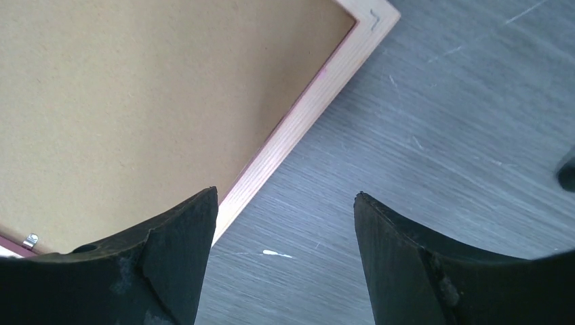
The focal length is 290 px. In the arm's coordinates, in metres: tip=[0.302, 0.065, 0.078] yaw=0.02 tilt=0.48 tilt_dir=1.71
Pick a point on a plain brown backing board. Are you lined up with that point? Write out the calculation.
Plain brown backing board: at (152, 86)
Where the gripper would land: (290, 153)
Gap right in the image ≈ -0.094 m
Gap up in the image ≈ 0.044 m
Image right, in the arm's axes = (cos(yaw), sin(yaw)) = (cos(0.02), sin(0.02)) = (1.000, 0.020)
Image up, in the arm's axes = (-sin(yaw), cos(yaw)) = (-0.020, 1.000)
Move = gap right × image right + gap up × image up = -0.094 × (1.000, 0.020) + 0.044 × (-0.020, 1.000) = (-0.095, 0.042) m
Target = tip + move = (0.302, 0.065) + (-0.095, 0.042) = (0.207, 0.107) m
Distance to move = √((-0.095)² + 0.042²) = 0.104 m
Lined up (within 0.02 m)? 0.104 ≥ 0.02, so no
